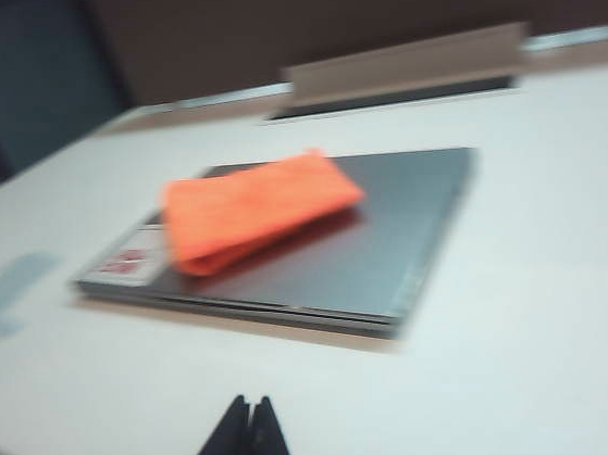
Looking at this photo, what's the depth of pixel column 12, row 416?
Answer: ~0.350 m
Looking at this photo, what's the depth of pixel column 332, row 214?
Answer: ~0.423 m
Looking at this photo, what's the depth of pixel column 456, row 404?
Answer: ~0.256 m
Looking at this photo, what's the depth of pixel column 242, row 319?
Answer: ~0.368 m
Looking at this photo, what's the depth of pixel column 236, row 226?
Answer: ~0.405 m
